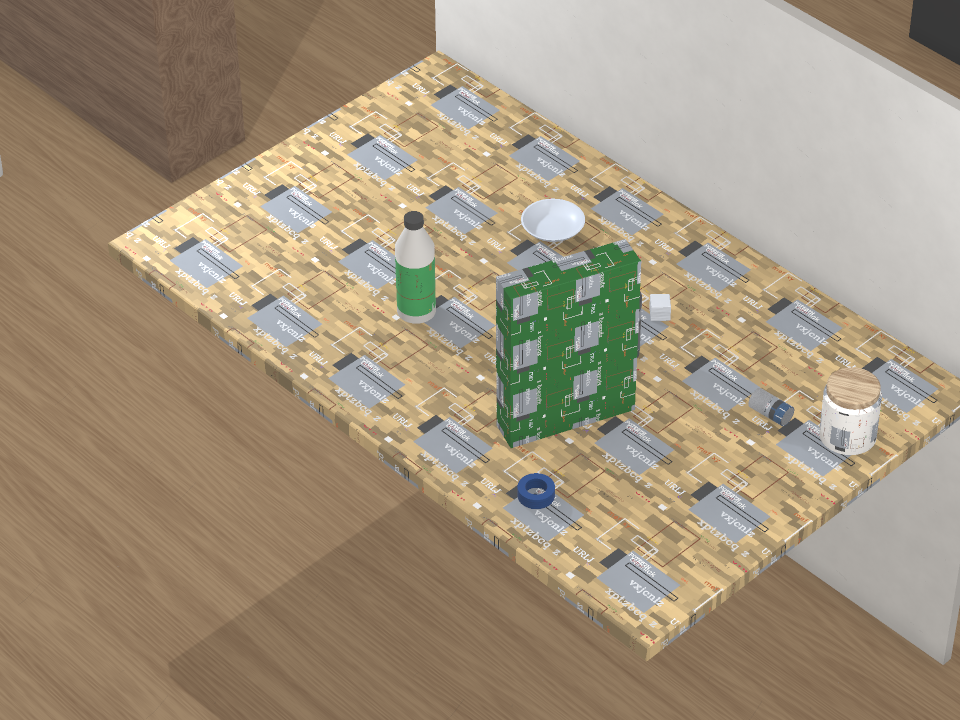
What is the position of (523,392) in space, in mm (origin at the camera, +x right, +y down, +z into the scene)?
(63, 47, 4034)

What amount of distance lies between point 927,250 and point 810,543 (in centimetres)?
77.0

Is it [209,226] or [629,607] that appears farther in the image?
[209,226]

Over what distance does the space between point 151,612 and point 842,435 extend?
1.302 m

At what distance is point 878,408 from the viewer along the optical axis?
4042 mm

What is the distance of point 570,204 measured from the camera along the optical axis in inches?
176.17

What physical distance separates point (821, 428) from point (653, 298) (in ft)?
1.204

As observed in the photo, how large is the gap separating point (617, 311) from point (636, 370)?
0.442 ft

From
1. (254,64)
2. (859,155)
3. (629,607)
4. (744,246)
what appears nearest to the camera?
(629,607)

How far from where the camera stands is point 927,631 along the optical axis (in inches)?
180.93

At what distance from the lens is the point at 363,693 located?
4575 millimetres

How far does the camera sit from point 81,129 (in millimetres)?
5656

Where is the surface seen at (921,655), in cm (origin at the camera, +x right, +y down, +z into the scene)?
(73.3, 49.0, 462.5)

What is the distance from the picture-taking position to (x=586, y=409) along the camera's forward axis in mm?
4114

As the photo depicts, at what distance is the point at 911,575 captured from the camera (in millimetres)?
4552

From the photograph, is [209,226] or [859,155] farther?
[209,226]

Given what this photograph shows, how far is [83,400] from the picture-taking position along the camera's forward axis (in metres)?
5.082
